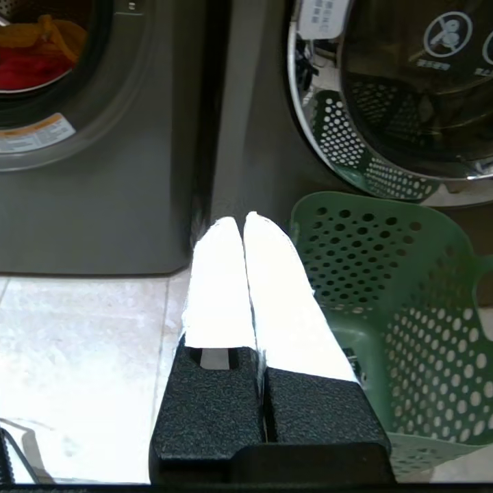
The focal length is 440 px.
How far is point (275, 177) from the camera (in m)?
0.71
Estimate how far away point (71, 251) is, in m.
0.86
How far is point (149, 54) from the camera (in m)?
0.60
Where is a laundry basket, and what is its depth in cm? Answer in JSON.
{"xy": [409, 322], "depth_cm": 77.0}
